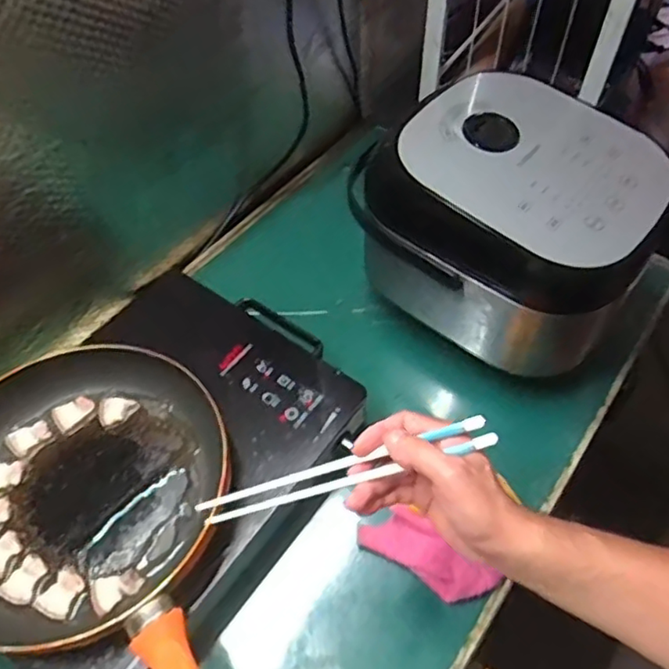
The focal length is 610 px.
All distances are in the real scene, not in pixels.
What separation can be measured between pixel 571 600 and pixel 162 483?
0.407 m

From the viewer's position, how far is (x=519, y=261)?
59.2 cm

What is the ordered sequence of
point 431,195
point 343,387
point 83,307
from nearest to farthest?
point 431,195
point 343,387
point 83,307

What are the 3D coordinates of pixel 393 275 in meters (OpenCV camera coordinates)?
(0.073, -0.071, 0.726)

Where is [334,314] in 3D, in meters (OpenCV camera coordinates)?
(0.003, -0.030, 0.883)

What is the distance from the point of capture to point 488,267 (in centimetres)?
61.7

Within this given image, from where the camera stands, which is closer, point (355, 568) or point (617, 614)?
point (617, 614)

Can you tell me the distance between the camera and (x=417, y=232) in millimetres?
658

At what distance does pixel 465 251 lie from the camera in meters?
0.625

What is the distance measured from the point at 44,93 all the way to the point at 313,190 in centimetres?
40.8

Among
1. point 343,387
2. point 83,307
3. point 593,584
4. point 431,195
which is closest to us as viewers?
point 593,584

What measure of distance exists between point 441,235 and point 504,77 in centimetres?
23.8

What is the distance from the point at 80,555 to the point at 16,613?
0.209ft

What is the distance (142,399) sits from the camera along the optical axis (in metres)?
0.702

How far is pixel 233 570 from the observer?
623 mm

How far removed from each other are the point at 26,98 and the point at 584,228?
56.3cm

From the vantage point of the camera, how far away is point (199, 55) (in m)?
0.778

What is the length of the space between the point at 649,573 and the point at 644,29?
1.445m

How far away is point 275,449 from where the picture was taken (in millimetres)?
663

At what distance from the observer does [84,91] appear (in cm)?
67.1

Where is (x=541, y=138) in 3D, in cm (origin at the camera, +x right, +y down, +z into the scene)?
(23.5, -22.2, 66.3)

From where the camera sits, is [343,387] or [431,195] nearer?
[431,195]

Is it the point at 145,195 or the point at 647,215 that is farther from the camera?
the point at 145,195
